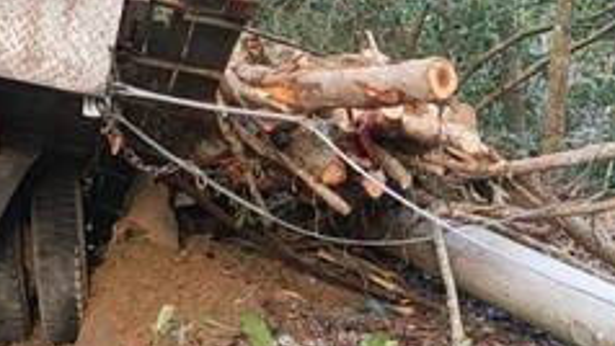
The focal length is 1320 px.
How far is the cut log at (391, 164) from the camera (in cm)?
545.5
